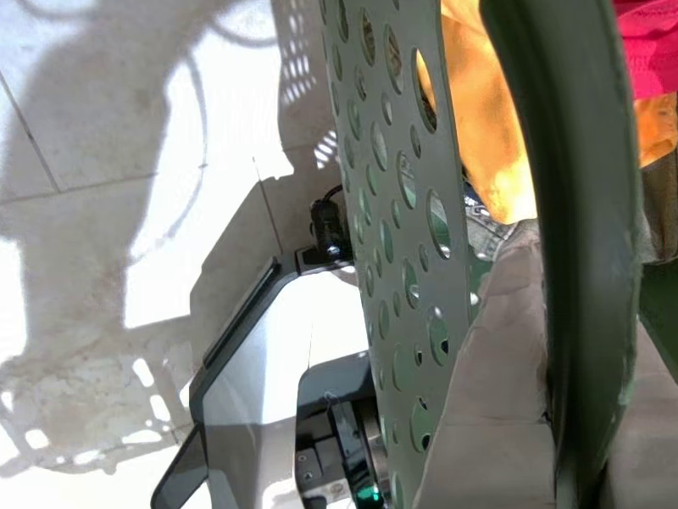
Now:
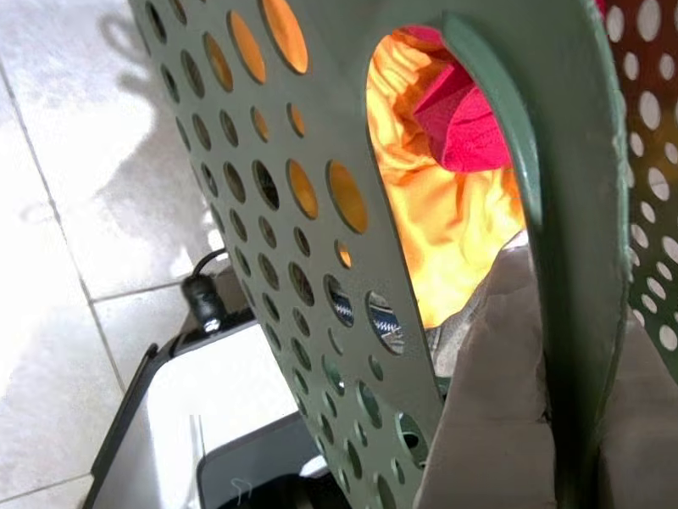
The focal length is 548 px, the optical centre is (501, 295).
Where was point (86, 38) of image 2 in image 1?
out of view
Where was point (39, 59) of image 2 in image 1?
out of view
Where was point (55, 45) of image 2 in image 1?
out of view
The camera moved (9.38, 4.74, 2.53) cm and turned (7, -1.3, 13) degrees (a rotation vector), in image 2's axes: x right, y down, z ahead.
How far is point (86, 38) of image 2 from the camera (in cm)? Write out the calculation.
Match in image 1: out of view, so can't triangulate
Depth by eye ≈ 60.0 cm
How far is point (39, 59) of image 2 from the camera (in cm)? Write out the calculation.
Match in image 1: out of view, so can't triangulate
Depth by eye ≈ 58.5 cm
